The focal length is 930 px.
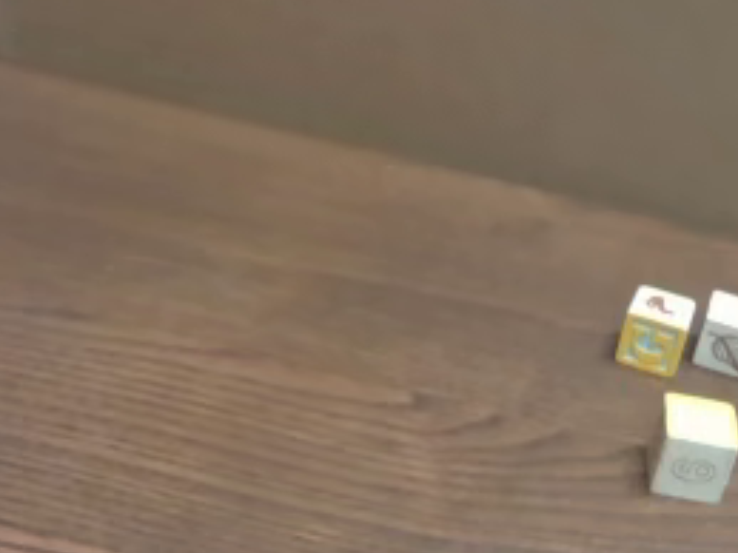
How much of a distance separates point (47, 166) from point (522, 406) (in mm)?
314

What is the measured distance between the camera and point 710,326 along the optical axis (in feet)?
1.415

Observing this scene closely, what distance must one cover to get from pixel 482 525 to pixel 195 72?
0.469 metres

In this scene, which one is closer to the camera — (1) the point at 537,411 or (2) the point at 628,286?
(1) the point at 537,411

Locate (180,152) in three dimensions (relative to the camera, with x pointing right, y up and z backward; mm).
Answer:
(-110, 75, -606)

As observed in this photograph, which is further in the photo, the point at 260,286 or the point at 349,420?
the point at 260,286

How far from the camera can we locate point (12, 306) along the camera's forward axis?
0.444 meters

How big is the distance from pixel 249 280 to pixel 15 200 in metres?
0.138

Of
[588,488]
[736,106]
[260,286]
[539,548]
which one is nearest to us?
[539,548]

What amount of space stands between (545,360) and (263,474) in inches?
5.92

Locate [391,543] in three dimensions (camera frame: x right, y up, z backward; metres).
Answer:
(0.009, -0.095, -0.331)

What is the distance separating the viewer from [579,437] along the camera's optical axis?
390mm

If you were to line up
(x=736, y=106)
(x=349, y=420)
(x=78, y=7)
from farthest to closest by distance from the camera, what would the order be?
(x=78, y=7)
(x=736, y=106)
(x=349, y=420)

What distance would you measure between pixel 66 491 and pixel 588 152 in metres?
0.405

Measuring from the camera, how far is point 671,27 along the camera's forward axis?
564mm

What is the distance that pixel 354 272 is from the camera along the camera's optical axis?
49.8cm

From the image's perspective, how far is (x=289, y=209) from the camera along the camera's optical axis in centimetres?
55.4

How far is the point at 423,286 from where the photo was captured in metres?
0.493

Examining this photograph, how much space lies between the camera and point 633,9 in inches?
22.39

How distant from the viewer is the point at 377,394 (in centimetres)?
40.7

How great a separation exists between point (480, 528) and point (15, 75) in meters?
0.495

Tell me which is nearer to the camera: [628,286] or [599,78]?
[628,286]

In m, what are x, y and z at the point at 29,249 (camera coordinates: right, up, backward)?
(-0.157, 0.012, -0.488)
